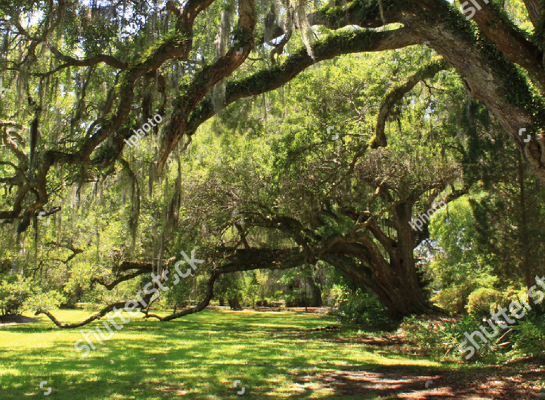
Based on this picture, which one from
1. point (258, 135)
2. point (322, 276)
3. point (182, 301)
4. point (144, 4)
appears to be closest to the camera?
point (144, 4)

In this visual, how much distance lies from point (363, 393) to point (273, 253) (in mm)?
10722

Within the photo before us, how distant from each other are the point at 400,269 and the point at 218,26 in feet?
30.6

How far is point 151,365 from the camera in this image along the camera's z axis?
886 cm

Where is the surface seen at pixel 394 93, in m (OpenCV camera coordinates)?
(2.55, -2.22, 10.36)

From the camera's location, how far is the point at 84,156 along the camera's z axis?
6975 mm

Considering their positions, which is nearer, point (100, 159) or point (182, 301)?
point (100, 159)

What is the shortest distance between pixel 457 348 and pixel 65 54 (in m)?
9.13

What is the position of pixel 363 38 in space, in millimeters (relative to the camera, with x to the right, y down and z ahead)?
(1540, -2734, 8319)

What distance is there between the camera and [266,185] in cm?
1493

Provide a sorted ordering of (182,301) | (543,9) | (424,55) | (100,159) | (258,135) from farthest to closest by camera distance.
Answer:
(182,301)
(258,135)
(424,55)
(100,159)
(543,9)

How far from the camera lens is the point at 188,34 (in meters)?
6.63

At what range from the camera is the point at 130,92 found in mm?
6545

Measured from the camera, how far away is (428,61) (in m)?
11.0

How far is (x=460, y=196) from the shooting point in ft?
56.5

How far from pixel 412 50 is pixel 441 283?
1207 centimetres

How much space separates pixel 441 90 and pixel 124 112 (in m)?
9.04

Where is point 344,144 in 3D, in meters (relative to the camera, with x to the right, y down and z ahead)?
(1.92, -1.47, 13.40)

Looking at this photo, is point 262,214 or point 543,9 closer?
point 543,9

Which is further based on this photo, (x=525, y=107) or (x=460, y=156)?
(x=460, y=156)

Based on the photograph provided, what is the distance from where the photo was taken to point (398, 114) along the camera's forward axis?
1259 centimetres

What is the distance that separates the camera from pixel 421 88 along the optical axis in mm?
13785

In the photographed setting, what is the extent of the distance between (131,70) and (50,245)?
451 inches
